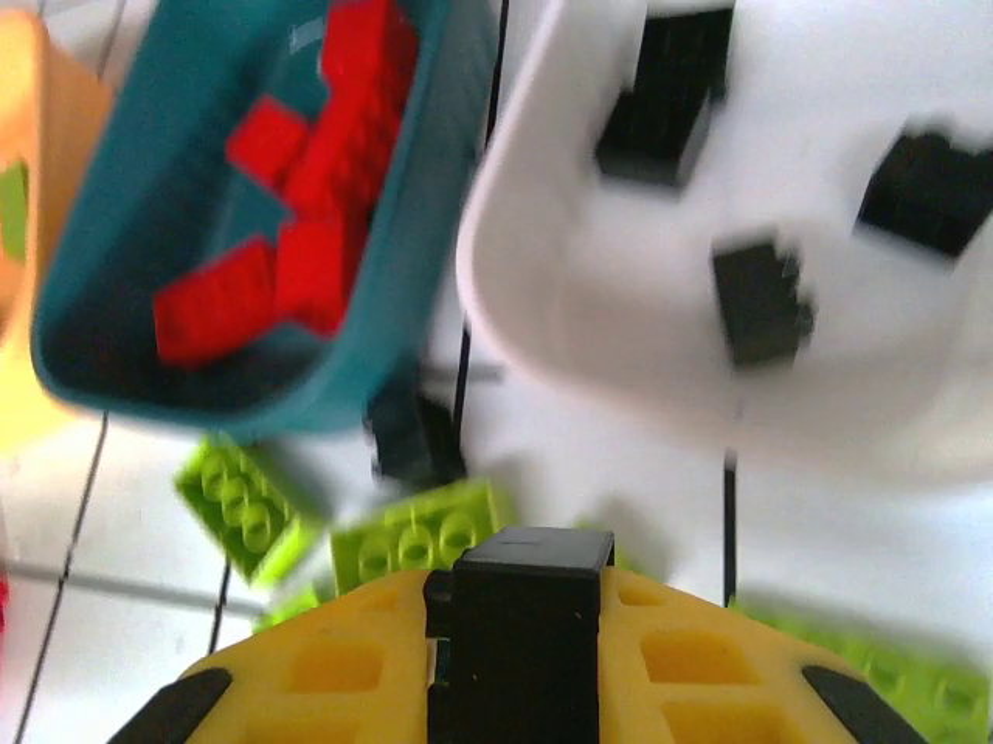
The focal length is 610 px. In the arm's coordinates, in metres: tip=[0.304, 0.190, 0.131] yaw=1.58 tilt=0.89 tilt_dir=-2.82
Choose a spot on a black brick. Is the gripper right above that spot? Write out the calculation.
Black brick: pixel (528, 574)
Spot straight below the gripper: (509, 604)
Gap right in the picture ~ 0.009 m
Gap up in the picture ~ 0.003 m
Picture right, in the arm's axes = (cos(yaw), sin(yaw)) = (cos(1.58), sin(1.58)) = (-0.009, 1.000)
Picture up, in the arm's axes = (-sin(yaw), cos(yaw)) = (-1.000, -0.009)
Move = gap right * picture right + gap up * picture up = 0.009 * (-0.009, 1.000) + 0.003 * (-1.000, -0.009) = (-0.003, 0.009) m
New position = tip + move = (0.304, 0.190) + (-0.003, 0.009) = (0.301, 0.199) m
Length of the move = sqrt((-0.003)**2 + 0.009**2) = 0.009 m
Lined up (within 0.02 m)? 0.009 < 0.02, so yes
